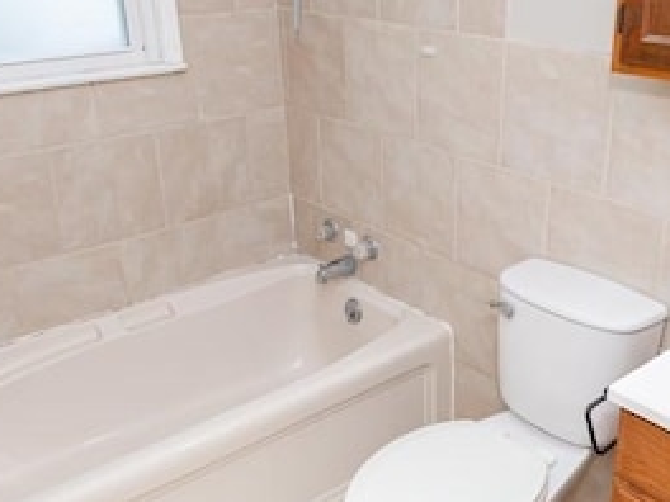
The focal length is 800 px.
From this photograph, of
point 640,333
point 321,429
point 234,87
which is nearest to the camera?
point 640,333

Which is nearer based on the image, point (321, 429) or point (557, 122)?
point (557, 122)

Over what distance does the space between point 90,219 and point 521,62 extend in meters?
1.31

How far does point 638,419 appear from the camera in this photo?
1.25 meters

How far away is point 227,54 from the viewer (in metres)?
2.48

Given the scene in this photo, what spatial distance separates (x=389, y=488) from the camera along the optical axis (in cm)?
163

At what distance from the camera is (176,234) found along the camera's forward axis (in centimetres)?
255

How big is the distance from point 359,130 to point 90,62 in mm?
773

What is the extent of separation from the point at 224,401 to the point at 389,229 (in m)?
0.79

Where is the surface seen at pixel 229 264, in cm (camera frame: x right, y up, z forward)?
(-34, -5, 270)

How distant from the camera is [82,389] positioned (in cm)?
237

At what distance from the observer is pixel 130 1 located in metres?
2.33

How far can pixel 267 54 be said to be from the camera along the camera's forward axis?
101 inches

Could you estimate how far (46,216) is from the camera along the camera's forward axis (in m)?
2.30

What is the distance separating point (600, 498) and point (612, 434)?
0.37 m

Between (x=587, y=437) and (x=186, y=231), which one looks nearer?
(x=587, y=437)

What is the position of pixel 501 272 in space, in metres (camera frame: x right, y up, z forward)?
(0.43, -0.05, 1.99)

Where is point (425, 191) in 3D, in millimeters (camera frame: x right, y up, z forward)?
(255, 165, 2185)

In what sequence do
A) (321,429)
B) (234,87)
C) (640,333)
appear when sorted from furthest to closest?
(234,87) > (321,429) > (640,333)

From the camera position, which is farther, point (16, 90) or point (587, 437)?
point (16, 90)

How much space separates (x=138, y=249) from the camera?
8.16ft

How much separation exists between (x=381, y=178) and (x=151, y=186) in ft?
2.30

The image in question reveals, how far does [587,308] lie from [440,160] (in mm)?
633
